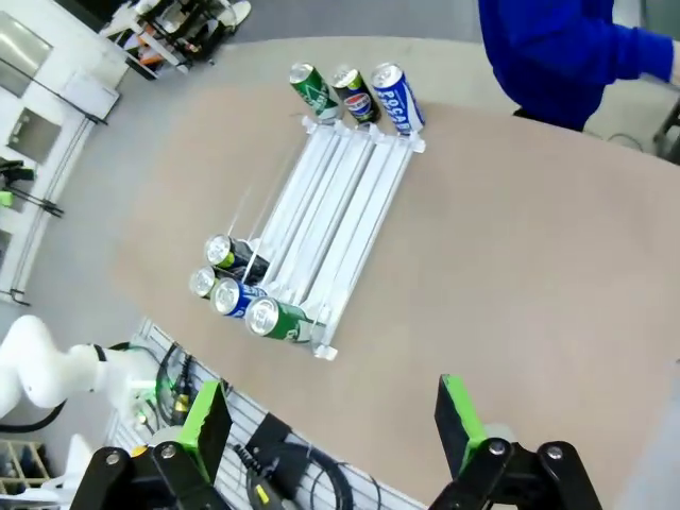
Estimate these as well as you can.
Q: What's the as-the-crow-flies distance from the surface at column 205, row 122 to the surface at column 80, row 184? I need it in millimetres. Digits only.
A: 3175
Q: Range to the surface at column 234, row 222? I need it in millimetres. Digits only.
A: 741
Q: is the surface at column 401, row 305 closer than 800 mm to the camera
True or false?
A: True
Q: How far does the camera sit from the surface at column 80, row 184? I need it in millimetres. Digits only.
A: 3133
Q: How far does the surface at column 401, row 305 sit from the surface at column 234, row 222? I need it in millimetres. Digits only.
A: 382
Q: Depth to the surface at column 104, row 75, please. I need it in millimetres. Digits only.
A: 3280
